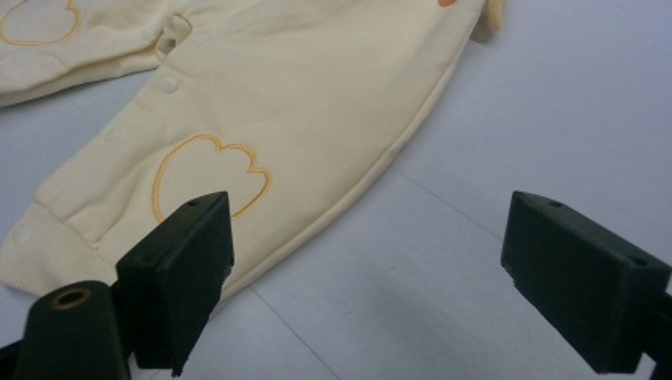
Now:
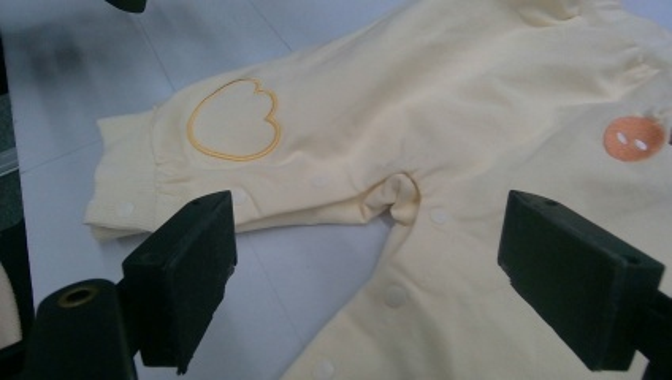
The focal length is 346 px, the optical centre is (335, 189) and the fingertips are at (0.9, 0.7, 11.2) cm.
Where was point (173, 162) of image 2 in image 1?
out of view
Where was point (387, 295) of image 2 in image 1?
[163, 84]
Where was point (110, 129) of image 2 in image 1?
out of view
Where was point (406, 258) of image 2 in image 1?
[175, 58]
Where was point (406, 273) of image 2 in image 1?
[176, 68]
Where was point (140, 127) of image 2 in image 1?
out of view
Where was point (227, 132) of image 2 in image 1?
[35, 25]
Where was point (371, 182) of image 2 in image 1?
[157, 30]
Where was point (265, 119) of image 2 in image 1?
[66, 8]
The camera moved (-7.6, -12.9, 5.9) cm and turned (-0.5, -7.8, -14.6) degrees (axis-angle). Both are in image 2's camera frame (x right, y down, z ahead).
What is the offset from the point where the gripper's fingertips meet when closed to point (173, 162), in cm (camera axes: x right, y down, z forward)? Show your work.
Match in image 1: out of view, so can't triangulate
Depth ≈ 19.2 cm
Right of the camera = (x - centre x) × depth / focal length = (173 - 335) × 19.2 / 346 = -9.0 cm
Down from the camera = (y - centre y) × depth / focal length = (162 - 189) × 19.2 / 346 = -1.5 cm
Offset = (right, down, depth) - fingertips = (-9.0, -1.5, 19.2) - (0.9, 0.7, 11.2) = (-9.9, -2.2, 8.0) cm
Between the fingers? no
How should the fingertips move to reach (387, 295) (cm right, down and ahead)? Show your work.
Match in image 1: (163, 84)
Lens distortion: small
Corrected for the turn = (163, 84) rotated by (0.5, 7.8, 14.6) degrees = (248, 54)
Shift in y = 54 - 295 = -241 px
Pixels from centre = 54 - 189 = -135 px
Depth = (focal length × move down - pixels from centre × move ahead) / shift = (346 × (-12.9) - (-135) × 5.9) / (-241) = (-4463.4 - (-796.5)) / (-241) = -3666.9 / (-241) = 15.2 cm
Right of the camera = (x - centre x) × depth / focal length = (387 - 335) × 15.2 / 346 = 2.3 cm
Down from the camera = (y - centre y) × depth / focal length = (295 - 189) × 15.2 / 346 = 4.7 cm
Offset = (right, down, depth) - fingertips = (2.3, 4.7, 15.2) - (0.9, 0.7, 11.2) = (1.4, 4.0, 4.0) cm
Between the fingers? no
